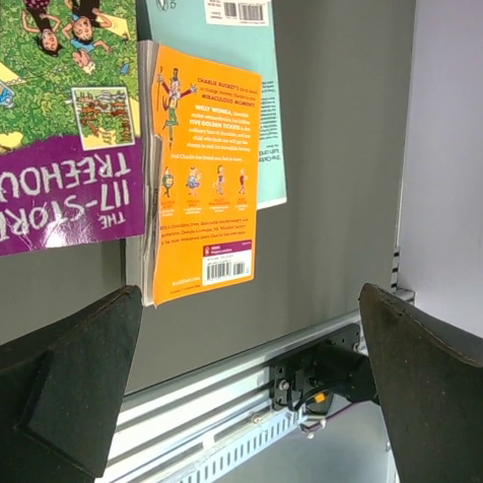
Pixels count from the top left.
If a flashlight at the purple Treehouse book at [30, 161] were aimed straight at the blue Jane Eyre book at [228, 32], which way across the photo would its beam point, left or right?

Right

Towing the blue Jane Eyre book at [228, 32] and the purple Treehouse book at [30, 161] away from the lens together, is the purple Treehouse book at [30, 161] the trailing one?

Yes

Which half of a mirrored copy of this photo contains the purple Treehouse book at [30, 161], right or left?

Right

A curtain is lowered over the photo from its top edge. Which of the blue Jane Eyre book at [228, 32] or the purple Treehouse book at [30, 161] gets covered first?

The blue Jane Eyre book

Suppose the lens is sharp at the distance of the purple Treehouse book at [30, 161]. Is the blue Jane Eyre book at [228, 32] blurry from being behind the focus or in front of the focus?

Behind the focus

